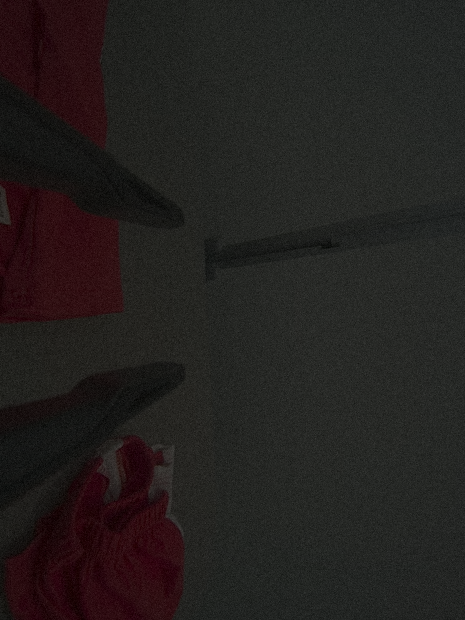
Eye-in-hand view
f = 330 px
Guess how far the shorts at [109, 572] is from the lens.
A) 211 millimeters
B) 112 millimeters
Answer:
A
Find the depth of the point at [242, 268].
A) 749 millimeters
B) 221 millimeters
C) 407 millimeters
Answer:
A
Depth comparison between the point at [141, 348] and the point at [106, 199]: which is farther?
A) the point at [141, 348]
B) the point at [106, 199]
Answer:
A
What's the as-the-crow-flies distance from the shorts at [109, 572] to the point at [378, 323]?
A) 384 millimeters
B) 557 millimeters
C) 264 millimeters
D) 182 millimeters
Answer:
B
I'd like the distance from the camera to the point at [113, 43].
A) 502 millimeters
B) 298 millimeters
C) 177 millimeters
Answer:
B
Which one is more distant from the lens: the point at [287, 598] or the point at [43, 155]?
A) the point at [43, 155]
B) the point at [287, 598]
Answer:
B
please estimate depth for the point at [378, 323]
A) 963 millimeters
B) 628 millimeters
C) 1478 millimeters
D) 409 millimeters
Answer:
B
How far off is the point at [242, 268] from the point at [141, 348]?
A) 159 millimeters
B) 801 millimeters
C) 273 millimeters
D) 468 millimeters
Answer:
D
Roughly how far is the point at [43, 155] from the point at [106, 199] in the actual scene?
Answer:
19 millimeters
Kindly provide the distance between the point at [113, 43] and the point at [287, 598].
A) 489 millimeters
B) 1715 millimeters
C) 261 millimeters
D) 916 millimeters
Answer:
D
